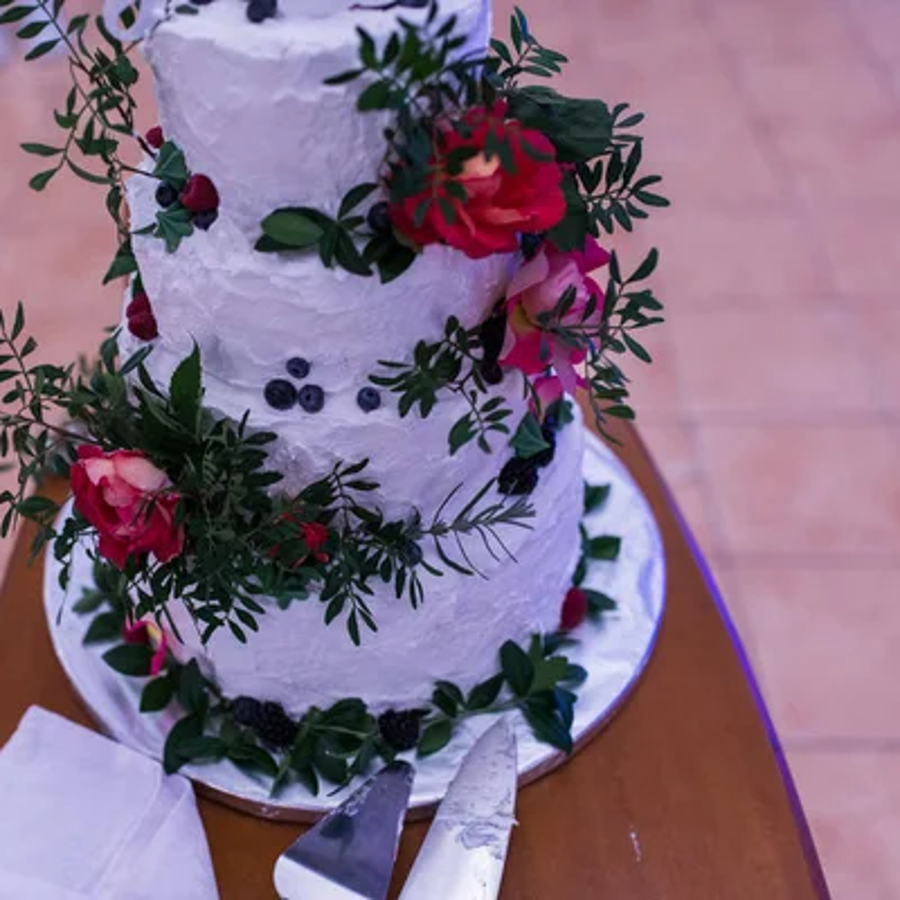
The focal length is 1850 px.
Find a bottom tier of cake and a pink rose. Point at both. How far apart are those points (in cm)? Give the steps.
Bottom tier of cake: pixel (406, 628), depth ≈ 102.6 cm
Pink rose: pixel (541, 320), depth ≈ 92.5 cm
Difference across the image ≈ 17.5 cm
Depth difference = 102.6 − 92.5 = 10.1 cm
Distance = √(difference across the image² + depth difference²) = √(17.5² + 10.1²) = 20.2 cm
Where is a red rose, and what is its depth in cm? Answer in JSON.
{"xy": [487, 187], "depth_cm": 84.3}
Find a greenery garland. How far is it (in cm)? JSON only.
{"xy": [210, 493], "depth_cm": 92.6}
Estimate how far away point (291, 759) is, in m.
1.057
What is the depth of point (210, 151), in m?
0.900
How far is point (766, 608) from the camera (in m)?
1.538
